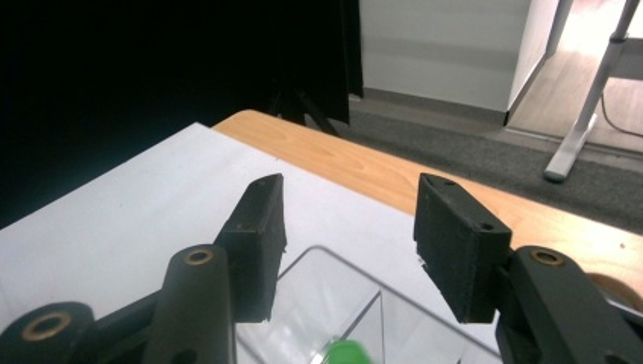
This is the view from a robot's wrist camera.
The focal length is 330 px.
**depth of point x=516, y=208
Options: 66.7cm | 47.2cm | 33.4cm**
33.4cm

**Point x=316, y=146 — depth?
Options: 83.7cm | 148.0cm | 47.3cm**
47.3cm

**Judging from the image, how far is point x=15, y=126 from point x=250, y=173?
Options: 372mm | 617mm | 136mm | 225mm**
617mm

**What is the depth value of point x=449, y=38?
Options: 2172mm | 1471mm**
1471mm

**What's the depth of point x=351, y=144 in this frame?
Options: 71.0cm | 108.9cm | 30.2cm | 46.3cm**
46.3cm

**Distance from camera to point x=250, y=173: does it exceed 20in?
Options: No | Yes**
No

